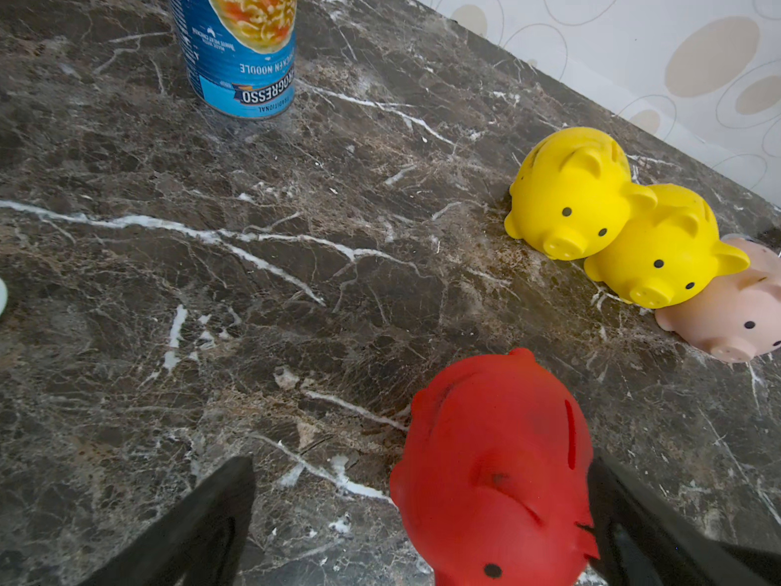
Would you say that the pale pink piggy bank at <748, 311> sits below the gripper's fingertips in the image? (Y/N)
N

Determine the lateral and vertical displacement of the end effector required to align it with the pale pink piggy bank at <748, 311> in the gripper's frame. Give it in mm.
right by 302mm and down by 68mm

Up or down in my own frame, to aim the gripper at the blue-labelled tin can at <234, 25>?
up

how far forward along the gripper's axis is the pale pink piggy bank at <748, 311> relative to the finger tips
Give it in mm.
~200mm

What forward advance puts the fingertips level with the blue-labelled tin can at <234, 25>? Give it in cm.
~20.8cm

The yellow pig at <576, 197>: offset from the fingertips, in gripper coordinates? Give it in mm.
right by 129mm, up by 26mm and forward by 212mm

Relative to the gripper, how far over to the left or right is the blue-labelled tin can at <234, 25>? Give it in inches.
left by 4.8in

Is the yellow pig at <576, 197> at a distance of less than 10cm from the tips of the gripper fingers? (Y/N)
N

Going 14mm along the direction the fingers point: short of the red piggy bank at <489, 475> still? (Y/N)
Y

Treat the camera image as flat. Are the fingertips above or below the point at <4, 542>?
above

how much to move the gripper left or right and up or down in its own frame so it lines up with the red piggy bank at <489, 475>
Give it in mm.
right by 30mm and down by 41mm

